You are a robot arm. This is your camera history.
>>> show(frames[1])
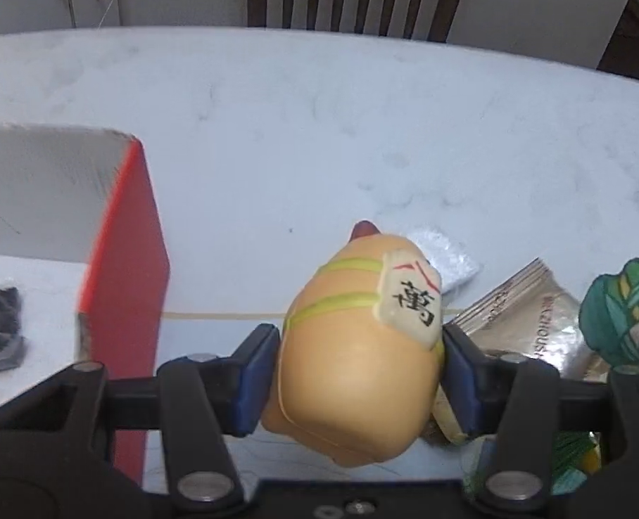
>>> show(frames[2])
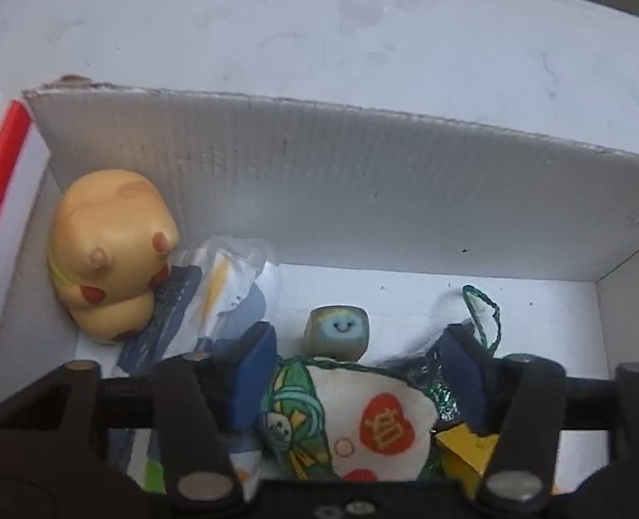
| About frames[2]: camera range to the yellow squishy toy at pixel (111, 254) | 6.5 in |
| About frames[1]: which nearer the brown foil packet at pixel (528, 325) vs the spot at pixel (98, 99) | The brown foil packet at pixel (528, 325) |
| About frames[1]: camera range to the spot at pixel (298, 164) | 14.8 in |
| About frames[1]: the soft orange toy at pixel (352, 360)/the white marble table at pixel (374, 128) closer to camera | The soft orange toy |
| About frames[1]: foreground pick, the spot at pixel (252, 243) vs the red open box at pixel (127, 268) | The red open box at pixel (127, 268) |
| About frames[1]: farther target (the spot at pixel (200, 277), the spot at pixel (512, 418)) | The spot at pixel (200, 277) |
